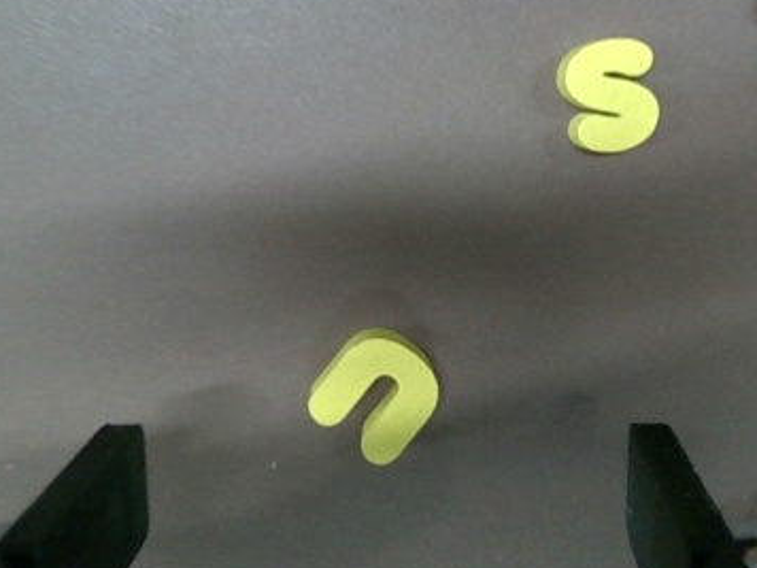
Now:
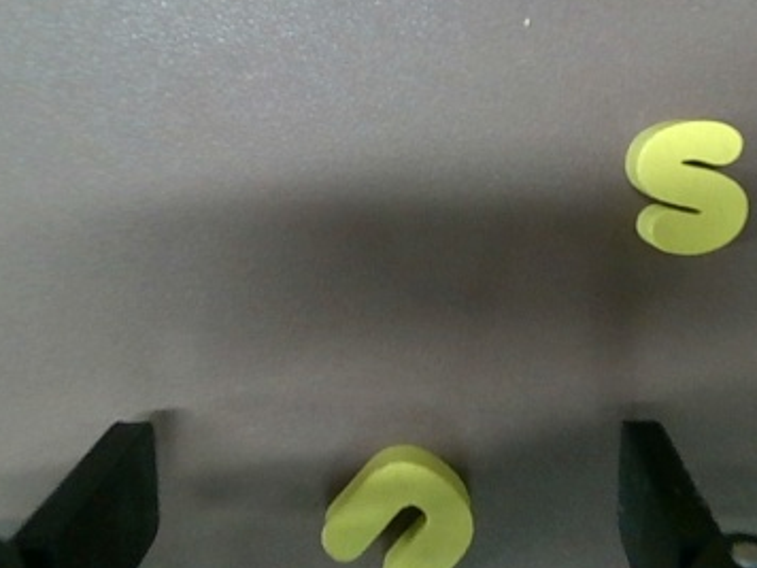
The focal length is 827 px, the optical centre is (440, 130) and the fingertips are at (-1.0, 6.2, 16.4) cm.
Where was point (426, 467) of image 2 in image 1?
[396, 342]
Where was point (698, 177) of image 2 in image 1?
[617, 87]
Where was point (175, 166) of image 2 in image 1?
[167, 93]
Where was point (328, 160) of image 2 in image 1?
[302, 84]
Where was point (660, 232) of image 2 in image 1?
[587, 135]
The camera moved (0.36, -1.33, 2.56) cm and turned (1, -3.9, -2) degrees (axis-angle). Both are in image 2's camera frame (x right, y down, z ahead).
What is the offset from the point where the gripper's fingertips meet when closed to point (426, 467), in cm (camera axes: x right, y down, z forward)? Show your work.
Match in image 1: (396, 342)
Lens distortion: small
With the camera's turn undone = (396, 342) rotated by (-1, 3.9, 2) degrees = (445, 356)
Shift in y = 356 - 467 = -111 px
Pixels from centre = 356 - 130 = 226 px
Depth = (focal length × move down - pixels from centre × move ahead) / shift = (827 × (-1.33) - 226 × 2.56) / (-111) = (-1099.91 - 578.56) / (-111) = -1678.47 / (-111) = 15.1 cm
Right of the camera = (x - centre x) × depth / focal length = (426 - 440) × 15.1 / 827 = -0.3 cm
Down from the camera = (y - centre y) × depth / focal length = (467 - 130) × 15.1 / 827 = 6.2 cm
From the fingertips = (right, down, depth) - fingertips = (-0.3, 6.2, 15.1) - (-1.0, 6.2, 16.4) = (0.7, 0.0, -1.3) cm
Between the fingers? yes
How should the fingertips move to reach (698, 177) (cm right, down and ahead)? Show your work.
Match in image 1: (617, 87)
Lens distortion: small
With the camera's turn undone = (617, 87) rotated by (-1, 3.9, 2) degrees = (678, 108)
Shift in y = 108 - 177 = -69 px
Pixels from centre = 108 - 130 = -22 px
Depth = (focal length × move down - pixels from centre × move ahead) / shift = (827 × (-1.33) - (-22) × 2.56) / (-69) = (-1099.91 - (-56.32)) / (-69) = -1043.59 / (-69) = 15.1 cm
Right of the camera = (x - centre x) × depth / focal length = (698 - 440) × 15.1 / 827 = 4.7 cm
Down from the camera = (y - centre y) × depth / focal length = (177 - 130) × 15.1 / 827 = 0.9 cm
From the fingertips = (right, down, depth) - fingertips = (4.7, 0.9, 15.1) - (-1.0, 6.2, 16.4) = (5.7, -5.3, -1.3) cm
Between the fingers? no
